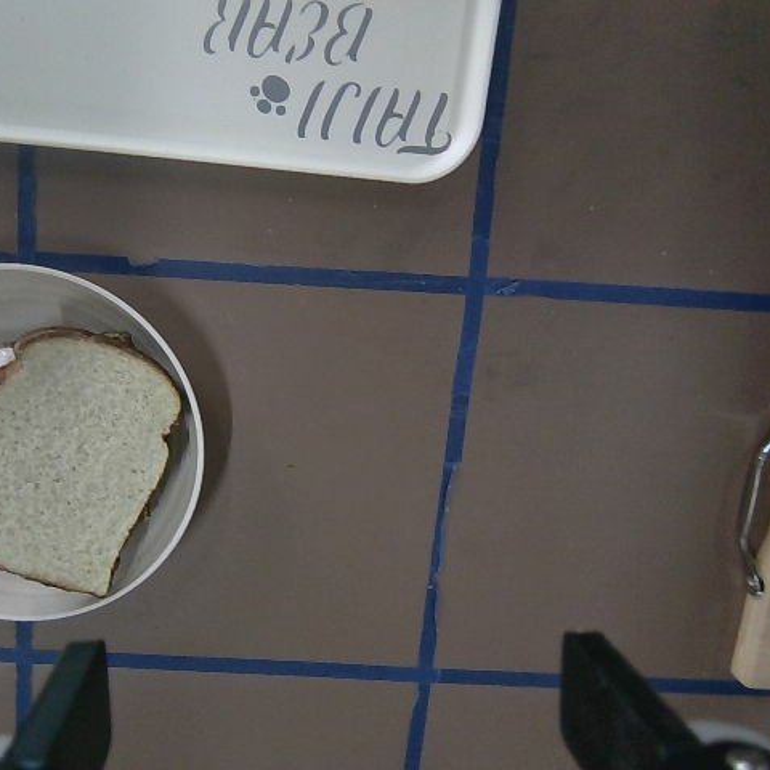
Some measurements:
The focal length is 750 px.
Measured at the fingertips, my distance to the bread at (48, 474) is 26 cm.
